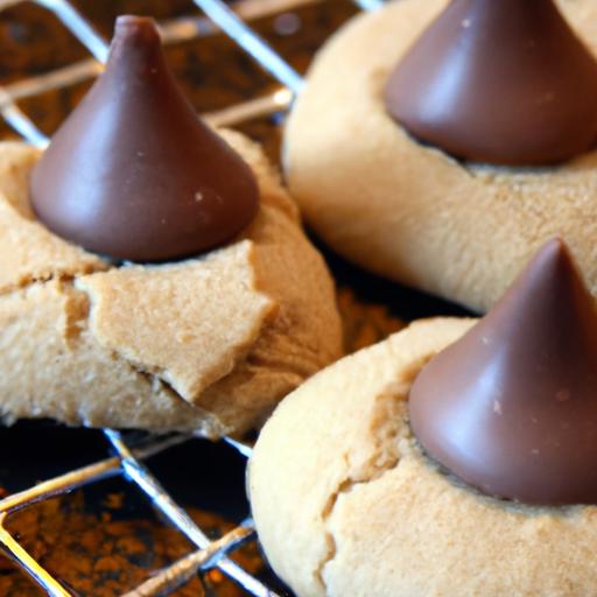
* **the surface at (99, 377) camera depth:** 171 mm
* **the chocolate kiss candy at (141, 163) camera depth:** 174 mm
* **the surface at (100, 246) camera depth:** 175 mm
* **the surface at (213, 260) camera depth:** 176 mm
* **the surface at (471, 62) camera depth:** 186 mm
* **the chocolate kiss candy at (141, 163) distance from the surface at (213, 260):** 11 mm
